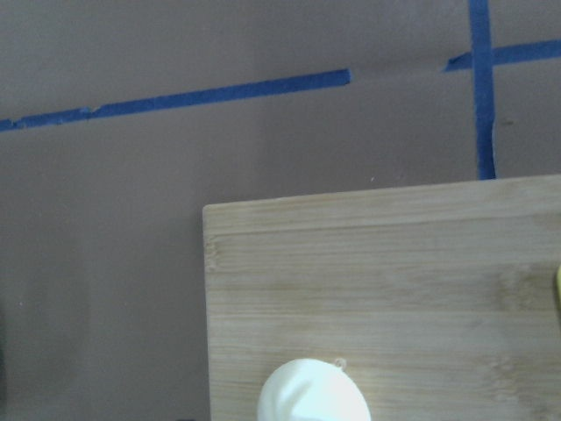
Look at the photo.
1. What is the distance between the camera and the point at x=326, y=43? Spell it out.
twenty-five centimetres
2. Which of the point at x=466, y=376 and the point at x=161, y=223 is at the greater distance from the camera?
the point at x=161, y=223
3. Tell me whether the point at x=316, y=177 is closer to the camera than the point at x=37, y=229. Yes or no?
yes
4. Compute the depth of the point at x=114, y=328 in camera coordinates. Spell it out.
twenty-nine centimetres
